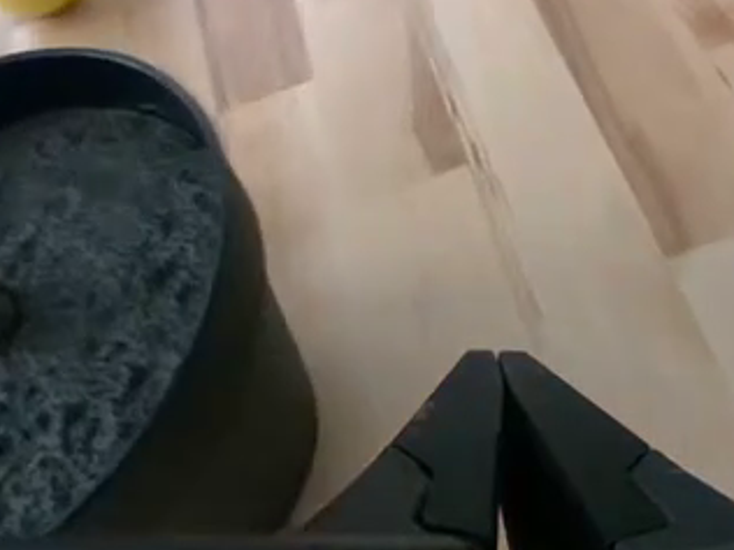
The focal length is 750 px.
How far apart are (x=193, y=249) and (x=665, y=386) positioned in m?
0.123

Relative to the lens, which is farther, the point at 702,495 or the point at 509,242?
the point at 509,242

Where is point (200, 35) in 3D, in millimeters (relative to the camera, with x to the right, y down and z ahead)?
(-68, -99, 316)

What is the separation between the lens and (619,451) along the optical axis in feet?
0.237

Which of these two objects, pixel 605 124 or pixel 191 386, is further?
pixel 605 124

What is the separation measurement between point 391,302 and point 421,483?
0.525 ft

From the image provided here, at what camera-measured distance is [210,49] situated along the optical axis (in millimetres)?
310

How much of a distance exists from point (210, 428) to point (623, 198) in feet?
0.469

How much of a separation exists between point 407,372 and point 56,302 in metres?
0.097

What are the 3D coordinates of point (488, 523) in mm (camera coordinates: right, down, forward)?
(10, 20, 60)

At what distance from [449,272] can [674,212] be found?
0.069 metres

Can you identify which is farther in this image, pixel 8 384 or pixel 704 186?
pixel 704 186

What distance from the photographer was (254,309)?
145mm

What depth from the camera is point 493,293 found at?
0.217m

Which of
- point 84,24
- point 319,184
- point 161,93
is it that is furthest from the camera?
point 84,24

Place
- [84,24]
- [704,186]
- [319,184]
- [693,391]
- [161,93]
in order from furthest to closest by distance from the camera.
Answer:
[84,24], [319,184], [704,186], [693,391], [161,93]

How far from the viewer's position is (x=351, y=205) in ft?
0.816

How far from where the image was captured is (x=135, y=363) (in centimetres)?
13.7

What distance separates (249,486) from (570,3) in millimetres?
202

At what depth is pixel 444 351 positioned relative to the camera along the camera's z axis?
213mm

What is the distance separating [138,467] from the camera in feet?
0.392

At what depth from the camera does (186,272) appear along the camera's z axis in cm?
14.3

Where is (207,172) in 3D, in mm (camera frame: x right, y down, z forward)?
(-31, -21, 154)
